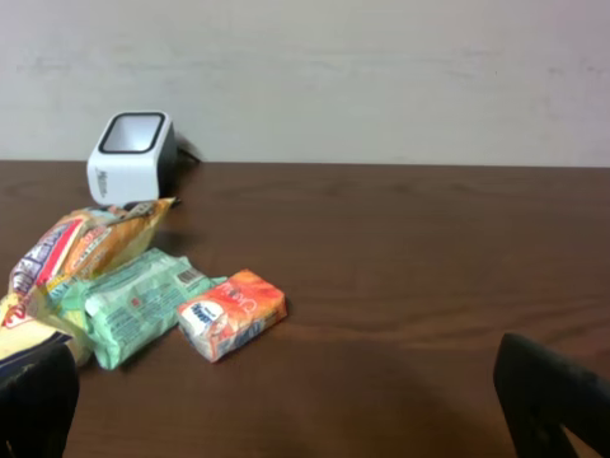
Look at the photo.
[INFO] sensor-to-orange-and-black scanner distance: orange-and-black scanner not visible
